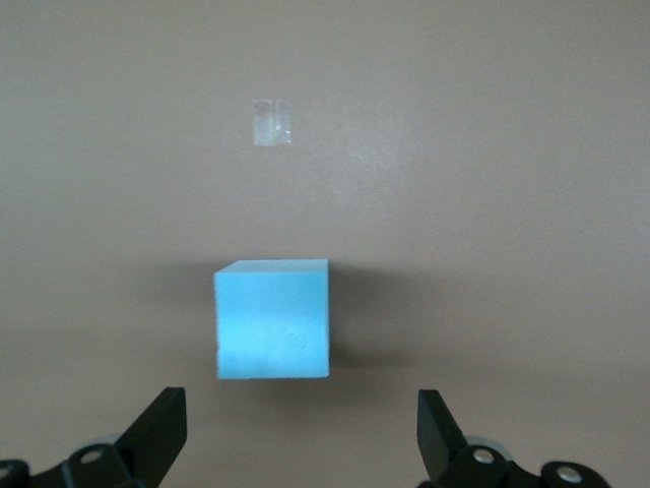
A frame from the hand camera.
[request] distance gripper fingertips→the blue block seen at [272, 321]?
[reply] 6.4 centimeters
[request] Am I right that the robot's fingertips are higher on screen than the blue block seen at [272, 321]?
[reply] no
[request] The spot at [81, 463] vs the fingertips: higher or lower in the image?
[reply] lower
